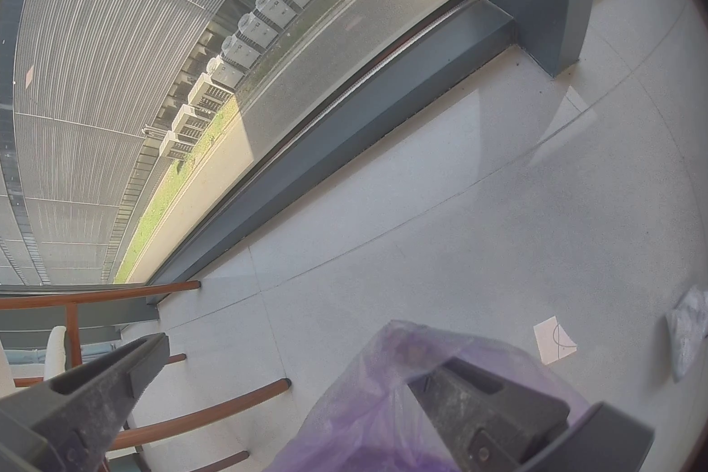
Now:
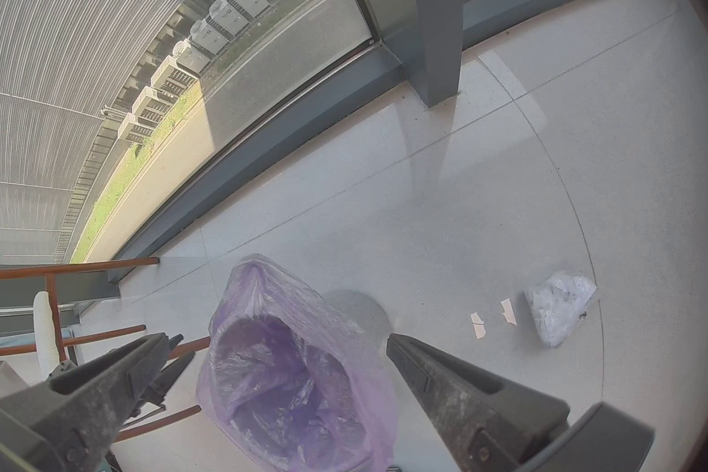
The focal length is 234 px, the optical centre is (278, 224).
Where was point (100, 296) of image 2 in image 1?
[137, 319]
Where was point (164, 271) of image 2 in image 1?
[206, 296]
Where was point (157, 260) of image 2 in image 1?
[197, 284]
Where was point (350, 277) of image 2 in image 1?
[471, 317]
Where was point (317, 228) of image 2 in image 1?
[422, 248]
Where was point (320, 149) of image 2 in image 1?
[416, 136]
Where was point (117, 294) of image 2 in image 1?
[156, 317]
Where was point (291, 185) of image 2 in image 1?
[378, 189]
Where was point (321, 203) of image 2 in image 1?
[426, 212]
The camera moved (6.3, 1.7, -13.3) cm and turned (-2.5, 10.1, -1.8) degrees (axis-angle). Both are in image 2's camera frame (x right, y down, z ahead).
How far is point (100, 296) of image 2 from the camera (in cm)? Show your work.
Match in image 1: (137, 319)
Lens distortion: too large to triangulate
Estimated depth ≈ 93.2 cm
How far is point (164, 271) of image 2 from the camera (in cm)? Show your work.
Match in image 1: (206, 296)
Lens distortion: too large to triangulate
Estimated depth ≈ 73.7 cm
